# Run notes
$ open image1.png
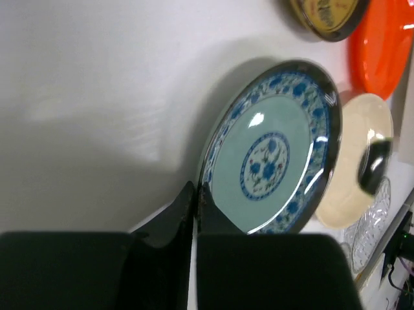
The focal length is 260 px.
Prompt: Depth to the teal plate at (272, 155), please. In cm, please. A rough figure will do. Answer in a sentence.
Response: The camera depth at the teal plate at (272, 155) is 19 centimetres.

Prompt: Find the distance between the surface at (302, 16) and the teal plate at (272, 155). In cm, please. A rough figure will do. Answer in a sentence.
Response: The straight-line distance between the surface at (302, 16) and the teal plate at (272, 155) is 10 centimetres.

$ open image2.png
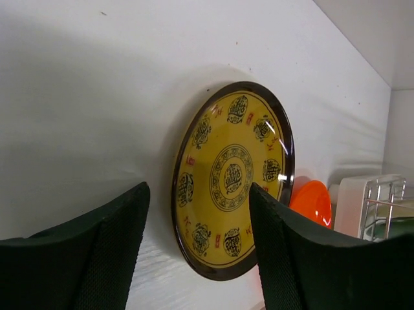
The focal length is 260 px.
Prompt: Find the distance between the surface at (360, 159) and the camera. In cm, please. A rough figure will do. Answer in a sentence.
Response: The camera sees the surface at (360, 159) at a depth of 49 centimetres.

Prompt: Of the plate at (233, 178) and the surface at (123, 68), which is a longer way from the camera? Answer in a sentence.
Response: Between the plate at (233, 178) and the surface at (123, 68), the greater distance from the camera belongs to the plate at (233, 178).

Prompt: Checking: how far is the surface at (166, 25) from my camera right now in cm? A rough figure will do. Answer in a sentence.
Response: Relative to the camera, the surface at (166, 25) sits at a depth of 15 centimetres.

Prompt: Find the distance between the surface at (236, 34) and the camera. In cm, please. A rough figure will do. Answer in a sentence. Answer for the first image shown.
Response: The surface at (236, 34) is at a depth of 15 centimetres.

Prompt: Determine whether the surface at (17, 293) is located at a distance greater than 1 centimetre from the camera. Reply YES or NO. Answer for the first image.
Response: YES

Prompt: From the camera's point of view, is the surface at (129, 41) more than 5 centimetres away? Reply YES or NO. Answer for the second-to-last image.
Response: YES

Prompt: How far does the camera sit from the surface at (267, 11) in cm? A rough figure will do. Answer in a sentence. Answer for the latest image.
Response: The range from the camera to the surface at (267, 11) is 22 centimetres.

